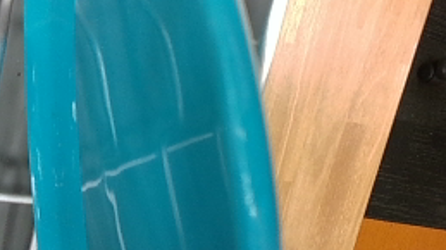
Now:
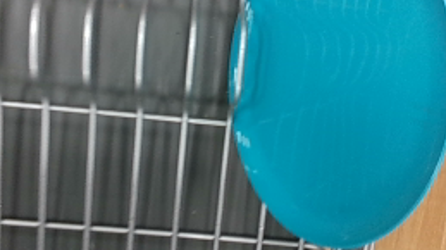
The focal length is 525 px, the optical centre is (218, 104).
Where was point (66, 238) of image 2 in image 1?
out of view
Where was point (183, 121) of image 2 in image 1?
out of view
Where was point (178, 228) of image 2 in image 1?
out of view
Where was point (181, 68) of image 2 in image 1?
out of view
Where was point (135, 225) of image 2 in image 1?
out of view
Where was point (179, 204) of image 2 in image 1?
out of view
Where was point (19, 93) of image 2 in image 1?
out of view
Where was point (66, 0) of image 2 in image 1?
out of view
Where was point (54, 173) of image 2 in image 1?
out of view
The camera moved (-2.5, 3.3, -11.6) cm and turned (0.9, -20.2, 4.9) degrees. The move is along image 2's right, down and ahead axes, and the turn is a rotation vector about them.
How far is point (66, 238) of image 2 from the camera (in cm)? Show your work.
Same point in image 1: out of view, so can't triangulate
Depth ≈ 37.9 cm
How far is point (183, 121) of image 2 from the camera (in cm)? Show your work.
Same point in image 1: out of view, so can't triangulate
Depth ≈ 35.4 cm
